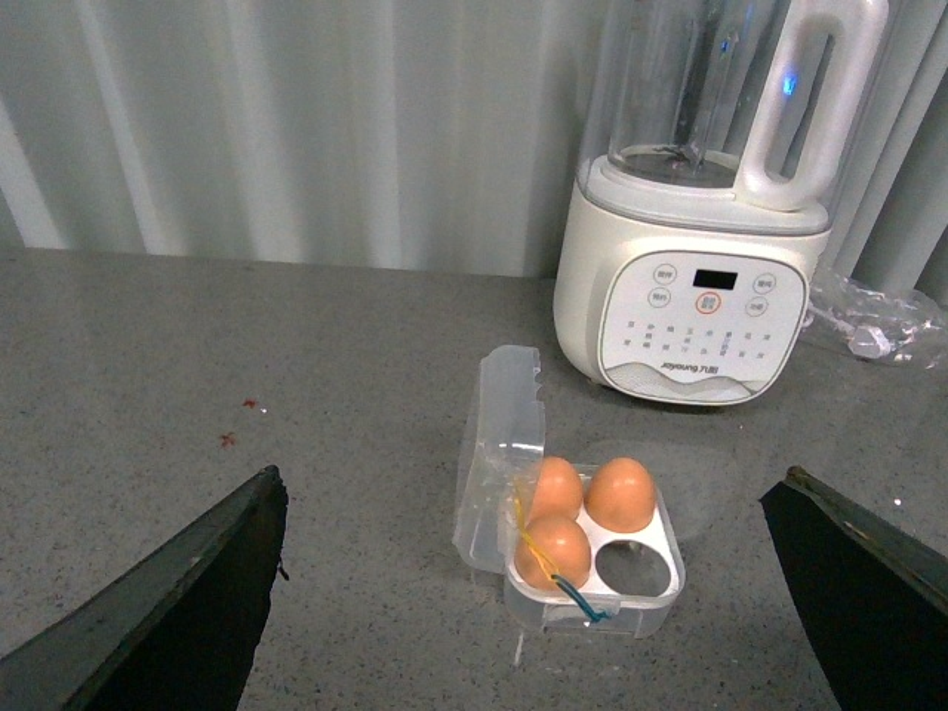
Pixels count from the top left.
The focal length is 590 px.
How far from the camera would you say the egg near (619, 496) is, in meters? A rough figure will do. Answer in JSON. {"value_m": 0.35}
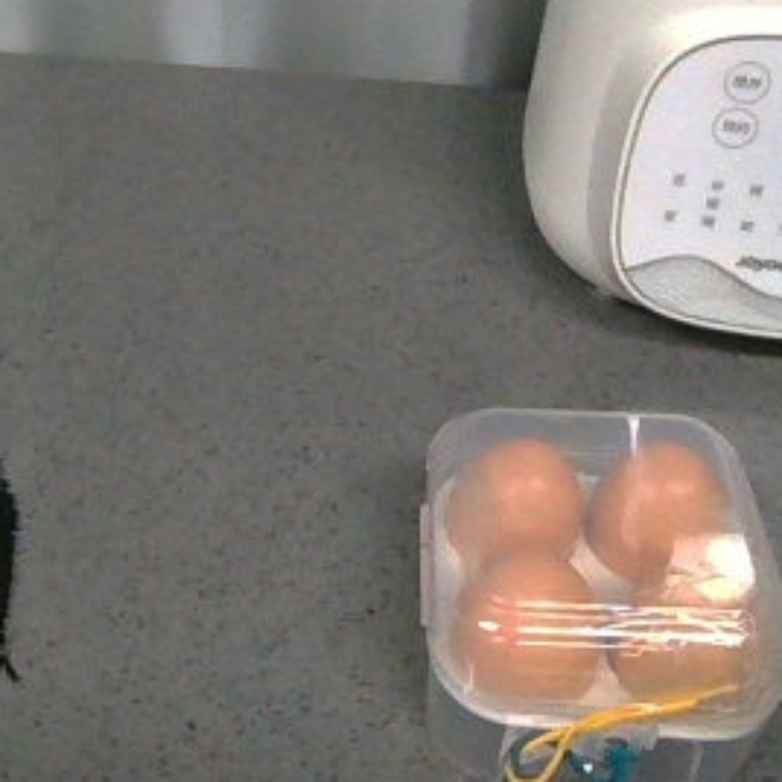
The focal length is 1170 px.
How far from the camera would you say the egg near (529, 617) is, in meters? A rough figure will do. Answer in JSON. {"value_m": 0.31}
